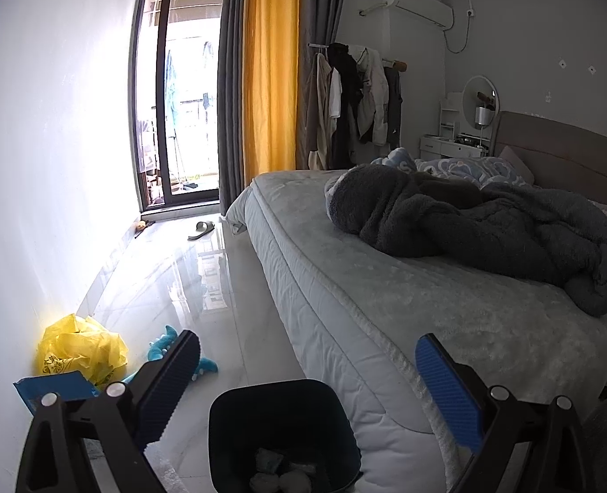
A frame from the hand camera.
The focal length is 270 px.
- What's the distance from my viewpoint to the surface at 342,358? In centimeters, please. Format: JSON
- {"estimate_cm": 38.2}
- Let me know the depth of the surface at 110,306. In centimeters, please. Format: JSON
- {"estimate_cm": 101.3}
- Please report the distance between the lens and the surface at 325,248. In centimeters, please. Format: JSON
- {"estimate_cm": 57.0}
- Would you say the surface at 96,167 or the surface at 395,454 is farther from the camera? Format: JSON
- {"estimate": "surface at 96,167"}
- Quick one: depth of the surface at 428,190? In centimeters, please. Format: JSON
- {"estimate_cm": 65.3}
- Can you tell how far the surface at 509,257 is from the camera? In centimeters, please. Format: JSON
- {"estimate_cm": 45.5}
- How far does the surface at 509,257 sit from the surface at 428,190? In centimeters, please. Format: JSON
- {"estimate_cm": 28.1}
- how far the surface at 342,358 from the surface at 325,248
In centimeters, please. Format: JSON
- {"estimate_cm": 25.0}
